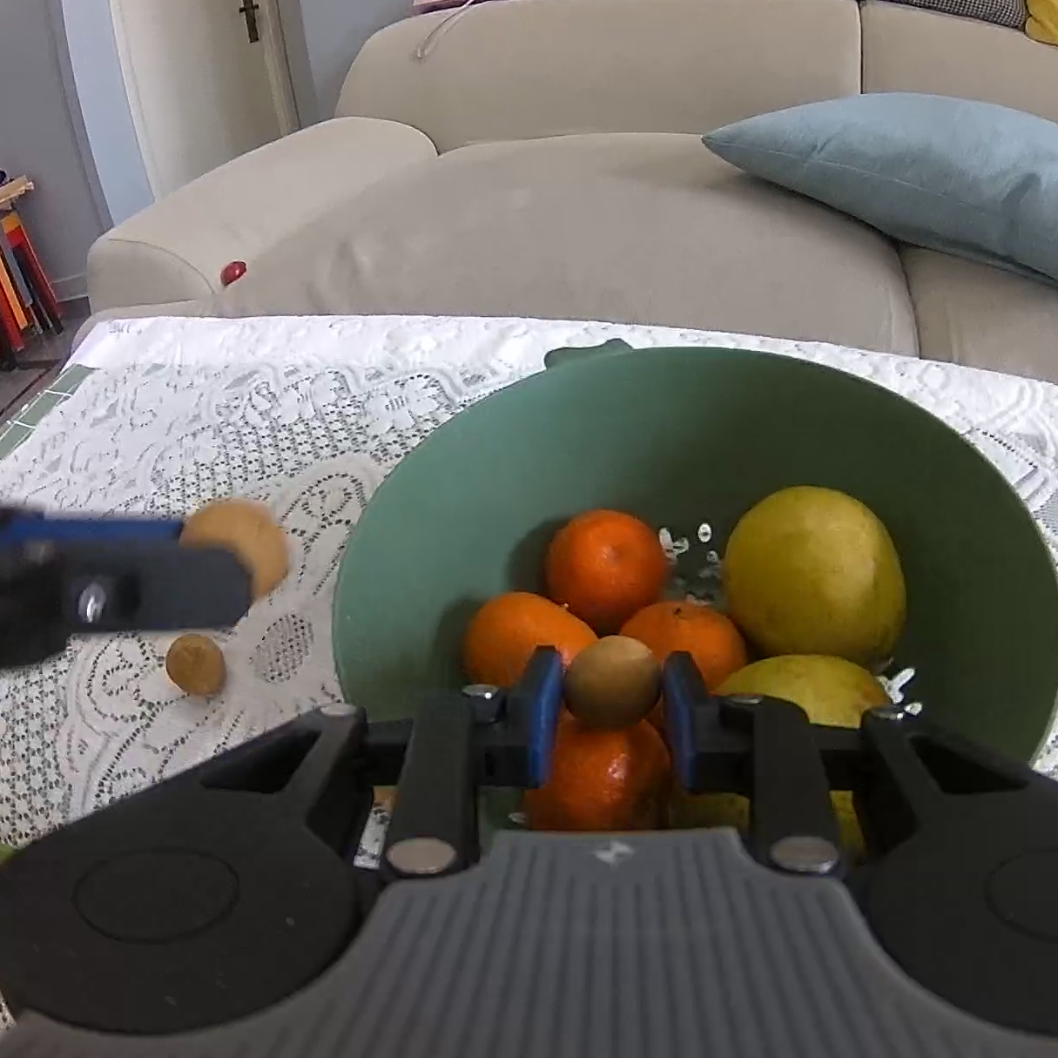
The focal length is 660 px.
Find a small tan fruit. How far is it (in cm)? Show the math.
Location: (612, 678)
Edges: (612, 636), (612, 730)
Size in the image = 730 - 636 = 94 px
True size ≈ 2.0 cm
Depth = focal length · true size / size in the image = 660 · 2.0 / 94 = 14.0 cm
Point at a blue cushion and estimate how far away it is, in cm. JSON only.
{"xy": [970, 179], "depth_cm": 44.0}
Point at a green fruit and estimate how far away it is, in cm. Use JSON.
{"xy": [810, 572], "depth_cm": 18.8}
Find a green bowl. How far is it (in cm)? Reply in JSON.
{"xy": [675, 434], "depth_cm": 25.1}
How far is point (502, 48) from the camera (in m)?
0.942
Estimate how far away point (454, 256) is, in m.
0.546
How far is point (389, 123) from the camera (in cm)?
100.2
